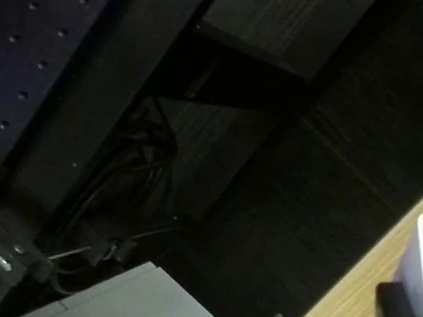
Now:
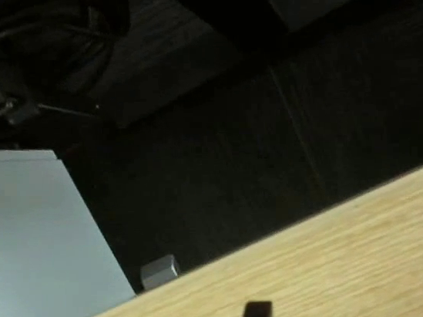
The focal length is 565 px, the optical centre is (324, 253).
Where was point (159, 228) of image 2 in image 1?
[259, 294]
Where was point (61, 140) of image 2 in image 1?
[155, 251]
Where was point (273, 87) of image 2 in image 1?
[311, 133]
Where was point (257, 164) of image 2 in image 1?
[322, 205]
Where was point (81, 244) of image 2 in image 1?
out of view
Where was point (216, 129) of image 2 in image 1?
[276, 189]
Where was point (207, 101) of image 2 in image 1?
[260, 168]
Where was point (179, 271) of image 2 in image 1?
out of view
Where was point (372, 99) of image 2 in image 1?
[402, 108]
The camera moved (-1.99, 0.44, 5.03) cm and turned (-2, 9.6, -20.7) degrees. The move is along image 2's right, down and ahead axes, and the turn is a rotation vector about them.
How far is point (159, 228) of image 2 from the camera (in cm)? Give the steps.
Same point in image 1: (259, 294)
Lens distortion: small
With the camera's turn undone = (259, 294) rotated by (2, -9.6, 20.7) degrees = (155, 232)
Disparity in x = 155 - 159 = -4 px, too small to triangulate
Depth by eye: about 109.1 cm
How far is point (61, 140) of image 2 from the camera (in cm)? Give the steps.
Same point in image 1: (155, 251)
Lens distortion: small
With the camera's turn undone = (155, 251) rotated by (2, -9.6, 20.7) degrees = (63, 149)
Disparity in y = 149 - 140 = 9 px, too small to triangulate
Depth by eye: about 107.3 cm
